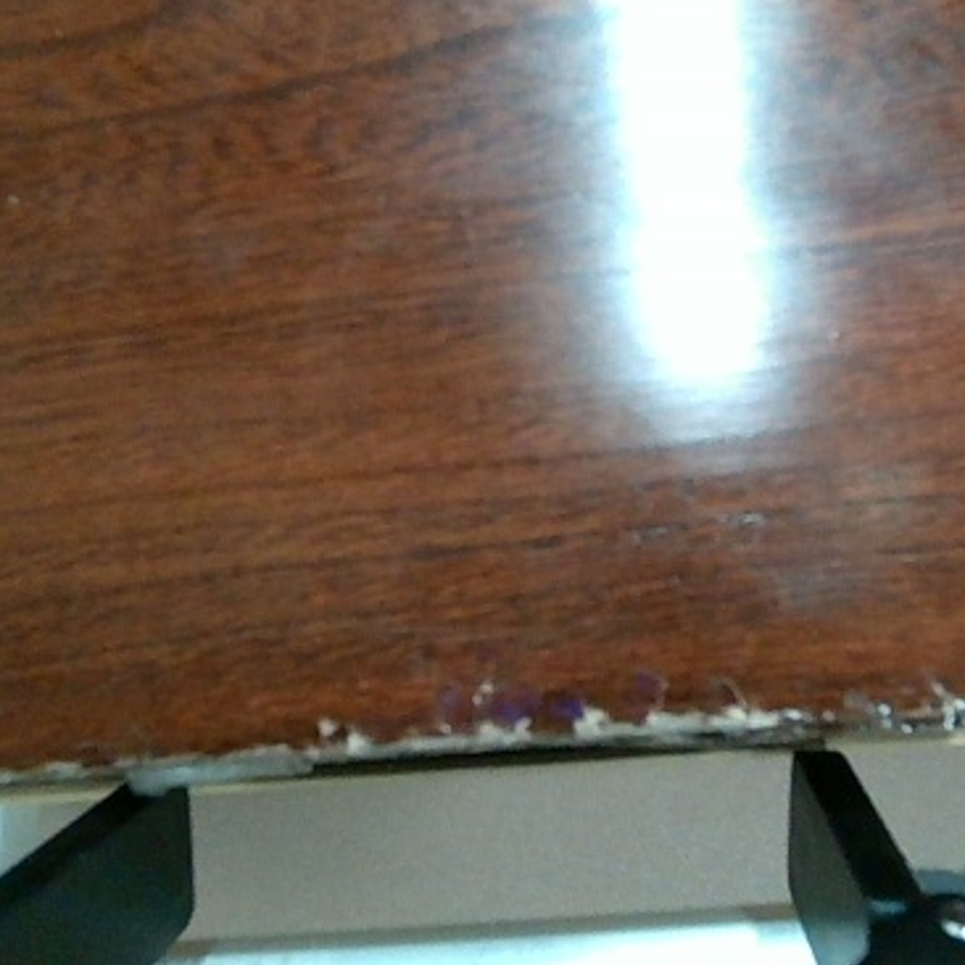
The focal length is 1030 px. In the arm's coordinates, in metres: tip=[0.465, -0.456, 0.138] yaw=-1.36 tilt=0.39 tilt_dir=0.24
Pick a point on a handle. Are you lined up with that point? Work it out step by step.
Handle: pixel (494, 961)
Going straight down, the gripper lands at: (528, 772)
Error right in the picture ≈ 0.001 m
Error up in the picture ≈ -0.022 m
Picture right, in the arm's axes = (cos(yaw), sin(yaw)) = (cos(-1.36), sin(-1.36)) = (0.209, -0.978)
Picture up, in the arm's axes = (-sin(yaw), cos(yaw)) = (0.978, 0.209)
Move = error right × picture right + error up × picture up = 0.001 × (0.209, -0.978) + (-0.022) × (0.978, 0.209) = (-0.021, -0.006) m
Target = tip + move = (0.465, -0.456) + (-0.021, -0.006) = (0.444, -0.462) m
Length of the move = √((-0.021)² + (-0.006)²) = 0.022 m
Lined up (within 0.02 m)? 0.022 ≥ 0.02, so no
